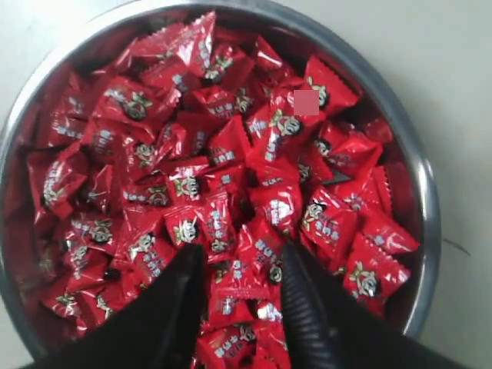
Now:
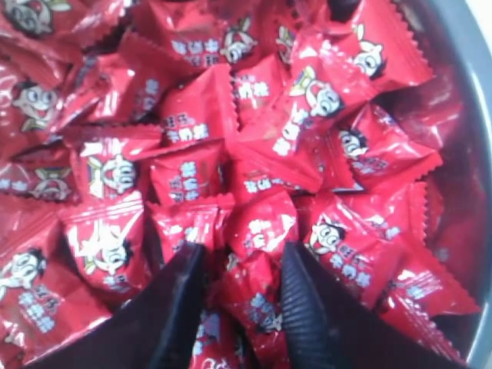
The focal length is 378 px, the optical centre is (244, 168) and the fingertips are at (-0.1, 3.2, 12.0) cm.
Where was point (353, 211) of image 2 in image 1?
[330, 193]
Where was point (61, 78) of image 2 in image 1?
[154, 138]
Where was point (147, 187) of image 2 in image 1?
[206, 192]
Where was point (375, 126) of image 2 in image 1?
[337, 134]
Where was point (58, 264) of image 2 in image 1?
[161, 239]
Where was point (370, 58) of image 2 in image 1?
[320, 94]
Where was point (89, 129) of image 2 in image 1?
[171, 163]
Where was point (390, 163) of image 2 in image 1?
[351, 156]
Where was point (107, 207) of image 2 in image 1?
[185, 206]
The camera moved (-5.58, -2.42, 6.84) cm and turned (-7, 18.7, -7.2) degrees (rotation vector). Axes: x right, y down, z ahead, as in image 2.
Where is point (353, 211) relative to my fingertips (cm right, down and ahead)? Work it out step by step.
Match in image 1: (330, 193)
Lens distortion: small
With the camera's turn undone = (330, 193) rotated by (7, -18.7, 7.2) degrees = (204, 149)
Shift in x = 204 - 353 = -149 px
Pixels from centre = 204 - 244 = -40 px
Depth = (focal length · move right - pixels from centre · move ahead) / shift = (378 · (-5.58) - (-40) · 6.84) / (-149) = (-2109.24 - (-273.6)) / (-149) = -1835.64 / (-149) = 12.3 cm
Right of the camera = (x - centre x) · depth / focal length = (353 - 244) · 12.3 / 378 = 3.5 cm
Down from the camera = (y - centre y) · depth / focal length = (211 - 168) · 12.3 / 378 = 1.4 cm
Offset = (right, down, depth) - fingertips = (3.5, 1.4, 12.3) - (-0.1, 3.2, 12.0) = (3.6, -1.8, 0.3) cm
If I closed now, would that point be between the fingertips? maybe
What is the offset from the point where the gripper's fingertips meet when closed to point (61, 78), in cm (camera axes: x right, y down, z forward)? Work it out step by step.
Match in image 1: (154, 138)
Lens distortion: small
With the camera's turn undone = (154, 138) rotated by (7, -18.7, 7.2) degrees = (12, 61)
Shift in x = 12 - 61 = -49 px
Pixels from centre = 12 - 244 = -232 px
Depth = (focal length · move right - pixels from centre · move ahead) / shift = (378 · (-5.58) - (-232) · 6.84) / (-49) = (-2109.24 - (-1586.88)) / (-49) = -522.36 / (-49) = 10.7 cm
Right of the camera = (x - centre x) · depth / focal length = (61 - 244) · 10.7 / 378 = -5.2 cm
Down from the camera = (y - centre y) · depth / focal length = (78 - 168) · 10.7 / 378 = -2.5 cm
Offset = (right, down, depth) - fingertips = (-5.2, -2.5, 10.7) - (-0.1, 3.2, 12.0) = (-5.1, -5.7, -1.3) cm
If I closed now, would that point be between the fingertips? no
